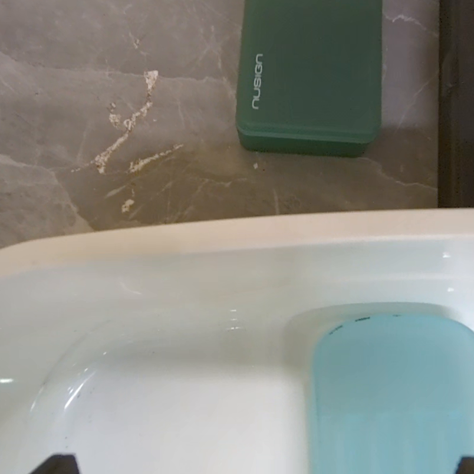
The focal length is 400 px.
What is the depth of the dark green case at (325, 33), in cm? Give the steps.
Real span ≈ 6.8 cm
Edges: (241, 30), (381, 35)
Span in pixels = √((381 - 241)² + (35 - 30)²) = 140 px
Distance = focal length · real span / span in pixels = 400 · 6.8 / 140 = 19.4 cm
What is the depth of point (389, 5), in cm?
22.4
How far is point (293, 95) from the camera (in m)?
0.187
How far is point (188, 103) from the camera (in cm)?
21.3
